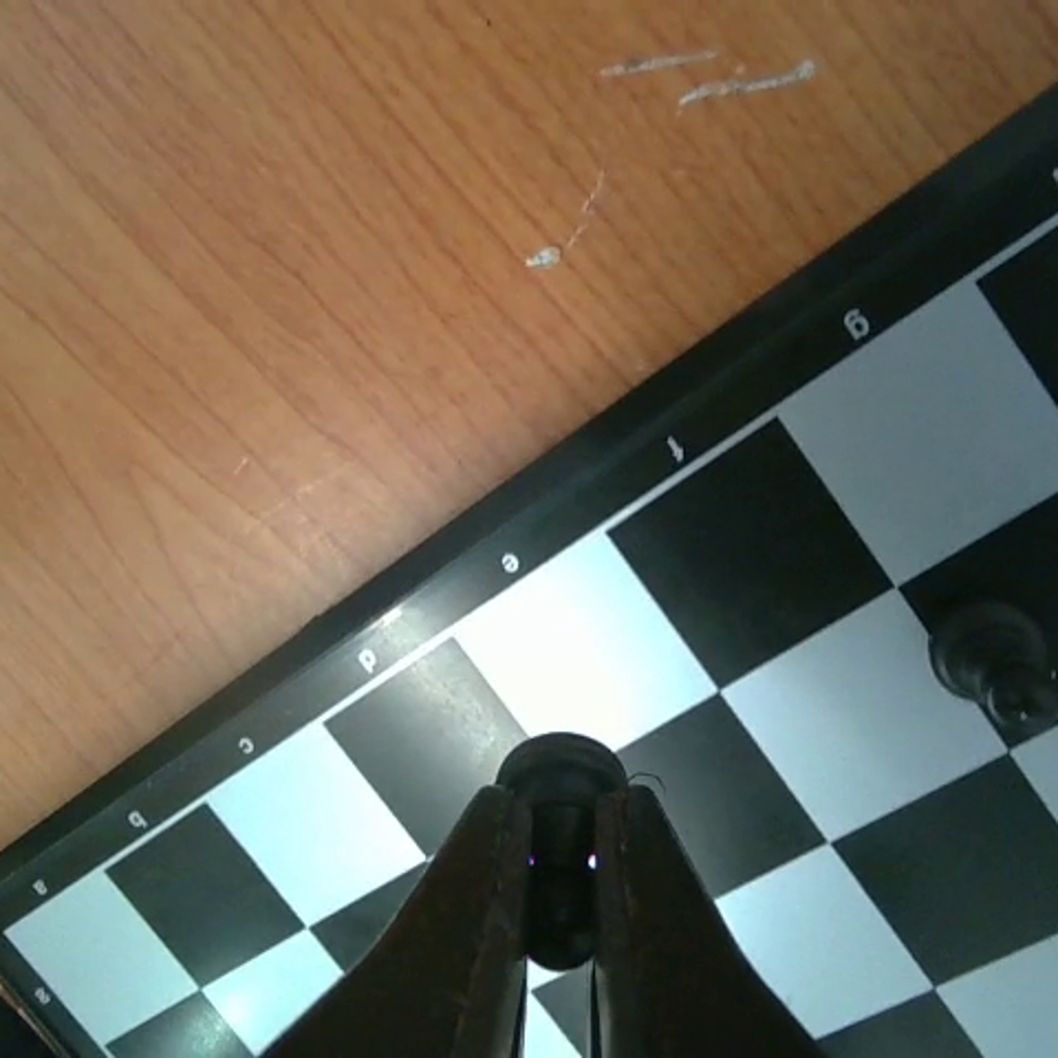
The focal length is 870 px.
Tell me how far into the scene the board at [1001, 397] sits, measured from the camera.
approx. 12.0 centimeters

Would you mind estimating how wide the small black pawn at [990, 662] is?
approx. 1.4 centimeters

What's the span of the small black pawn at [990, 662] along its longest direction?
approx. 2.1 centimeters

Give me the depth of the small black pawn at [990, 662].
approx. 12.0 centimeters

